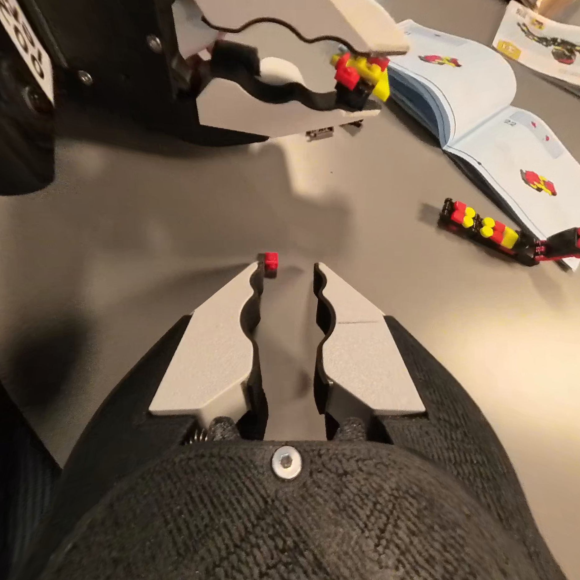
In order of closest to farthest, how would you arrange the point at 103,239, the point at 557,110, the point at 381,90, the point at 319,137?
the point at 381,90 → the point at 103,239 → the point at 319,137 → the point at 557,110

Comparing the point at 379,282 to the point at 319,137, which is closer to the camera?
the point at 379,282

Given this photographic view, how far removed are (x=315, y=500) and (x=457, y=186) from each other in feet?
0.77

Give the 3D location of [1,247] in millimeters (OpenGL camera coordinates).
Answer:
(-158, 24, -138)

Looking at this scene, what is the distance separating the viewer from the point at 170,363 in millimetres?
76

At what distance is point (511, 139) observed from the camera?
0.21 meters

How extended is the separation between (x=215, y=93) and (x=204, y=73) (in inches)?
0.56

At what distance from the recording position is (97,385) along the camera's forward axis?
0.412ft

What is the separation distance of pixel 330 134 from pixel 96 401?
0.746ft

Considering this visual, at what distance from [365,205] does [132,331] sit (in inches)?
6.65

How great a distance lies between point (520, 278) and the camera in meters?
0.18

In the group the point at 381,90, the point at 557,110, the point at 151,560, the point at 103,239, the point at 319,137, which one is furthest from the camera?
the point at 557,110

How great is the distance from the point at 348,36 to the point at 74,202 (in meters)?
0.17

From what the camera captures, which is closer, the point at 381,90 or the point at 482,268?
the point at 381,90

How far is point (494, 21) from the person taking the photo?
10.97 inches

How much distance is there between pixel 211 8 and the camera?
0.327ft

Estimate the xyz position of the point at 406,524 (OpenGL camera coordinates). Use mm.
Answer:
(20, -39, -43)

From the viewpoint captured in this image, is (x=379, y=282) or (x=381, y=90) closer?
(x=381, y=90)

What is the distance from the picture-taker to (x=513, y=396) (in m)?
0.15

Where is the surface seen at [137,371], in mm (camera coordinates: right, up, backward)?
(-44, -24, -74)

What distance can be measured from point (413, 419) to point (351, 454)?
0.02 m

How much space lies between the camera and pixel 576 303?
18.2 cm

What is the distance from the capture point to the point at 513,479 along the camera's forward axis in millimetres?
52
